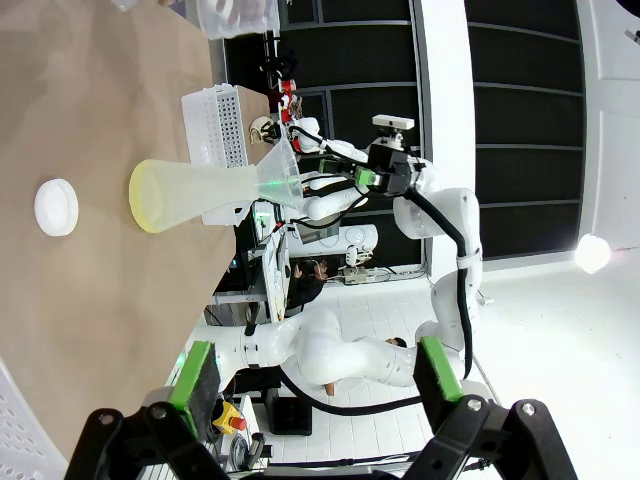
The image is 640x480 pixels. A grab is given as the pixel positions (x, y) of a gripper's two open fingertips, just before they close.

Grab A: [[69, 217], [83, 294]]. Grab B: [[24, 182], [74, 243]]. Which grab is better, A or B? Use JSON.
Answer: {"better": "B", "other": "finger_hits_object"}

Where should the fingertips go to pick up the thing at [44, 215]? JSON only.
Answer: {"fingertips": [[49, 170], [60, 247]]}

